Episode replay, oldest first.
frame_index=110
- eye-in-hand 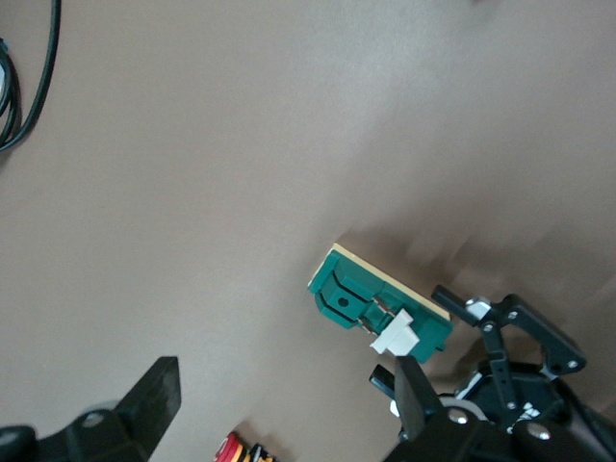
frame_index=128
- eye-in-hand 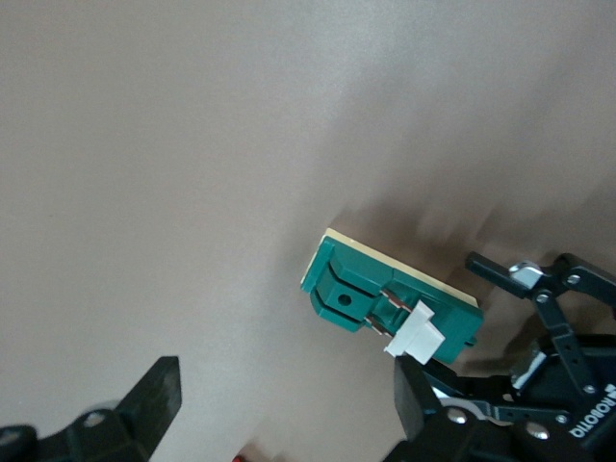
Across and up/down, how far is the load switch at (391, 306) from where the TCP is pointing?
right 2.6 inches, up 0.1 inches
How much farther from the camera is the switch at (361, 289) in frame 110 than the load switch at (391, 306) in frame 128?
1.6 inches
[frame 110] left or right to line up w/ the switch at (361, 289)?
right
